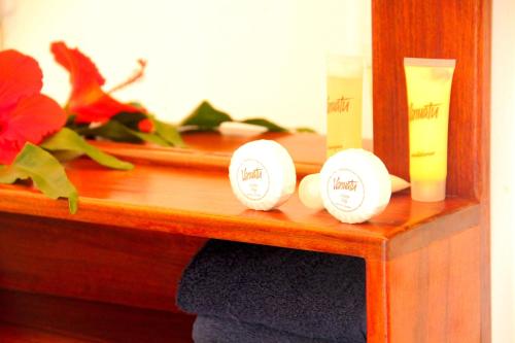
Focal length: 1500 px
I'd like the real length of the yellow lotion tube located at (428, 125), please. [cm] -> 9.6 centimeters.
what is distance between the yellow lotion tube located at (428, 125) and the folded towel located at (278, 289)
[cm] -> 15.3 centimeters.
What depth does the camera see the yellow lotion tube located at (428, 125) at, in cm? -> 101.2 centimeters.
